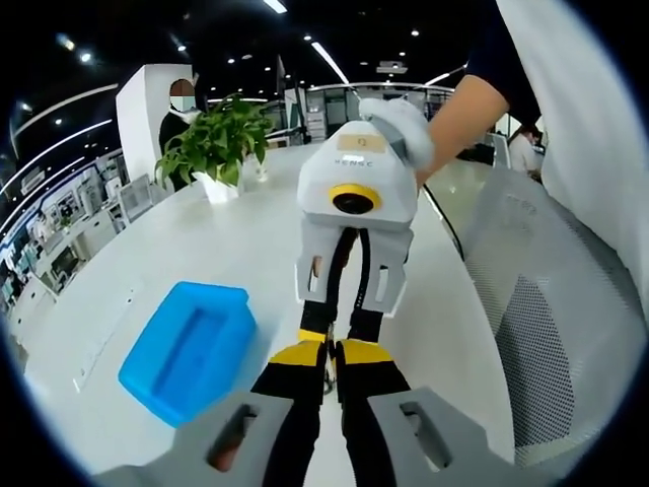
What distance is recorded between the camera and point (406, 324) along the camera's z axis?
0.717ft

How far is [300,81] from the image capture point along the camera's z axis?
4461mm

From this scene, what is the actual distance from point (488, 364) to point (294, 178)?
773mm

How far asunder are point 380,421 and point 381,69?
6.232 metres

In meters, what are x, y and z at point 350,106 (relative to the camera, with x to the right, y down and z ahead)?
(0.609, -3.928, 5.136)

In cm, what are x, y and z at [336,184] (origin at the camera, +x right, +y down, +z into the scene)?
(0.4, -3.1, 10.6)

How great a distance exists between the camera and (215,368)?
15.0 cm

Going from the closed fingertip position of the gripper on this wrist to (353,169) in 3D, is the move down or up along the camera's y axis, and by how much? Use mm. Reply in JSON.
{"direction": "up", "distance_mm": 95}

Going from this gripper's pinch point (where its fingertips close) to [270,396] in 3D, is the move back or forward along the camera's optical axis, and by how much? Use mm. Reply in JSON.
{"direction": "back", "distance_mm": 60}

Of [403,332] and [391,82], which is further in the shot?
[391,82]

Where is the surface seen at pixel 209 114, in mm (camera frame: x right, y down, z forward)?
(-380, -415, 509)

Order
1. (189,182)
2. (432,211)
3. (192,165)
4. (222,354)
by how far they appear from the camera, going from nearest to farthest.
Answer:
1. (222,354)
2. (432,211)
3. (192,165)
4. (189,182)

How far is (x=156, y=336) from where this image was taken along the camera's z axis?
0.588 ft

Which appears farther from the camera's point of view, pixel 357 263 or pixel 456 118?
pixel 357 263

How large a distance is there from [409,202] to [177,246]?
52.2 cm

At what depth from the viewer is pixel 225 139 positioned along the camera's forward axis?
44.7cm

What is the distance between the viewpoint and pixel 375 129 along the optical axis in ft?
0.352

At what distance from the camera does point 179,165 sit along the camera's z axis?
48.9cm

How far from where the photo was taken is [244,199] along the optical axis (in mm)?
630

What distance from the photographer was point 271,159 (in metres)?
1.216

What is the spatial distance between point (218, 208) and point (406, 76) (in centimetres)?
621.5

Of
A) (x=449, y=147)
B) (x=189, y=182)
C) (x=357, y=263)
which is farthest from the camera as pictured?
(x=189, y=182)

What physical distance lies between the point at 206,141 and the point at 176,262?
0.325 metres

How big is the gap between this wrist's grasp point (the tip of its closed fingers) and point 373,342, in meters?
0.033

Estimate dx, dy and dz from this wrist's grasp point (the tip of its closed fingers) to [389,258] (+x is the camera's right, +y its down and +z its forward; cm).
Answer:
(4.0, -4.9, 3.2)

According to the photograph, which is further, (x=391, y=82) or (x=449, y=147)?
(x=391, y=82)

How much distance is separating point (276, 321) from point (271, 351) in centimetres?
4.3
